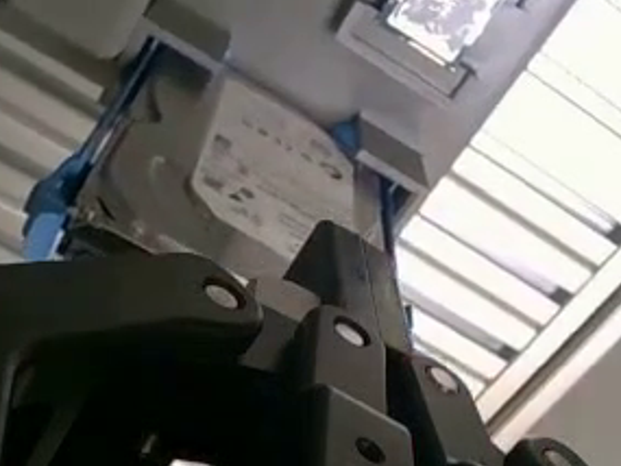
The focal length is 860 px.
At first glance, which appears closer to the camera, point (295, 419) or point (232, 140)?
point (295, 419)

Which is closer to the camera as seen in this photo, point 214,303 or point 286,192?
point 214,303

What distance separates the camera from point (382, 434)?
94mm

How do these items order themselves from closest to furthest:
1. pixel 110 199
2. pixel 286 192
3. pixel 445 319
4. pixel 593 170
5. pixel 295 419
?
pixel 295 419
pixel 110 199
pixel 286 192
pixel 593 170
pixel 445 319

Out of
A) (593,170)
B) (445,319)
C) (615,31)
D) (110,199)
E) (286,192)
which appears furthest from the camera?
(445,319)

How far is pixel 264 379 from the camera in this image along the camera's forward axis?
109mm

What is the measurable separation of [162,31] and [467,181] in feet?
0.49

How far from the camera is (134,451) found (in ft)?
0.34

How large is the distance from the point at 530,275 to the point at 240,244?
0.661 ft

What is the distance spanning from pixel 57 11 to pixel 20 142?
18.3 cm

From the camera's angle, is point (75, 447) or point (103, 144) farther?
point (103, 144)

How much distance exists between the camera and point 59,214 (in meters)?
0.21

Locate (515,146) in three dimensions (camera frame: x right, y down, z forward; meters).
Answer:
(0.088, -0.037, 0.374)

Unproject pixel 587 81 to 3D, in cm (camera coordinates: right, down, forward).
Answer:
(11.5, -6.2, 36.1)

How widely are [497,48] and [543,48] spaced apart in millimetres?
23

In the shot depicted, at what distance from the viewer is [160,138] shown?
269mm

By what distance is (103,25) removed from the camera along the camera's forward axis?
208 mm

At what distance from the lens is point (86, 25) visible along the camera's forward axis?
8.20 inches

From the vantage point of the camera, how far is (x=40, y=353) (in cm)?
8.6

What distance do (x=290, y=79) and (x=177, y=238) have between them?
140mm

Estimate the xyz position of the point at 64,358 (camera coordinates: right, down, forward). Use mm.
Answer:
(-25, 13, 89)

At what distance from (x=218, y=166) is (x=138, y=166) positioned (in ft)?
0.11

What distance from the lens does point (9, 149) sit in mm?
378
